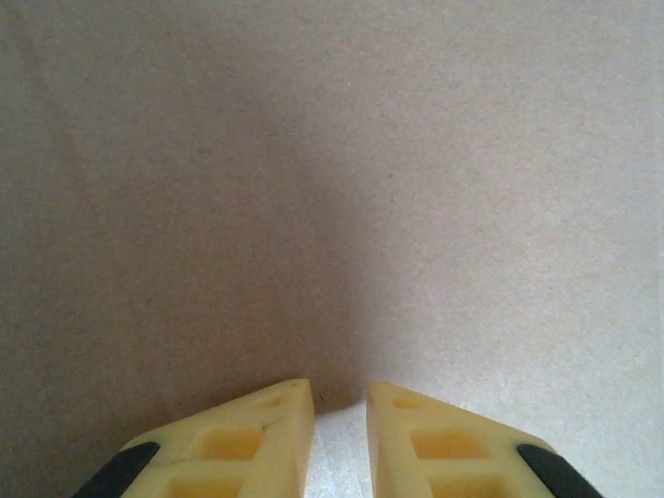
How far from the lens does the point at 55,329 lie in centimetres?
7.4

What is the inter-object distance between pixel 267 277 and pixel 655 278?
146 millimetres

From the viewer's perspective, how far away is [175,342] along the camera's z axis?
82 mm

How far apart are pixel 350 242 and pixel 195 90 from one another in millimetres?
45

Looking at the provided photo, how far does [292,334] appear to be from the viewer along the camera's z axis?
9.3 centimetres

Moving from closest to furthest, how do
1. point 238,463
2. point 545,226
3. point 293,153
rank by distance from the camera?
point 238,463
point 293,153
point 545,226

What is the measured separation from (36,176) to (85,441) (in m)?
0.05

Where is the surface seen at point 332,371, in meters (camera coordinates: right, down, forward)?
(0.001, 0.029, 0.098)

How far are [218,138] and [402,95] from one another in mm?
44

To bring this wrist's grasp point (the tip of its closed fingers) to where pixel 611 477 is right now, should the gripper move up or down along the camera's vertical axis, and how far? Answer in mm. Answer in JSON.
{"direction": "down", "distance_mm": 52}

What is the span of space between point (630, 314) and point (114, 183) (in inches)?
6.57

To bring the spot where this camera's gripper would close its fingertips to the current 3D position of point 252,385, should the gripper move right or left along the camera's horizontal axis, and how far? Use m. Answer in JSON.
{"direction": "left", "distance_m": 0.018}

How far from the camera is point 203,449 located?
0.222ft

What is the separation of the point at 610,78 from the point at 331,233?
0.10 m

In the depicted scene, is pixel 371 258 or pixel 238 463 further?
pixel 371 258

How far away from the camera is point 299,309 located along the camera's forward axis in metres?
0.09

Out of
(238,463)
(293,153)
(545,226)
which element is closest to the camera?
(238,463)

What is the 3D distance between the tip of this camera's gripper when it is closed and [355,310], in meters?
0.02

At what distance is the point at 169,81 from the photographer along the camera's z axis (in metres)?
0.08

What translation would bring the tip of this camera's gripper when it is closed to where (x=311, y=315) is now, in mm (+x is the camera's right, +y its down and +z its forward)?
(-6, -19, 0)

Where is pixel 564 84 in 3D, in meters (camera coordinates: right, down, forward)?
(0.068, -0.048, 0.118)

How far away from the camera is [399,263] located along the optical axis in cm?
10.2

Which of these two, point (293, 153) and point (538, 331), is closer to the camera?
point (293, 153)

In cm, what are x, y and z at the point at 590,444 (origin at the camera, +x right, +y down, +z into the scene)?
(9.4, 6.9, 14.6)

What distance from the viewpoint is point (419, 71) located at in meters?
0.10

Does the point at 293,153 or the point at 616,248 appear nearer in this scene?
the point at 293,153

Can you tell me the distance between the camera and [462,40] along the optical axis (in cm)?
10.1
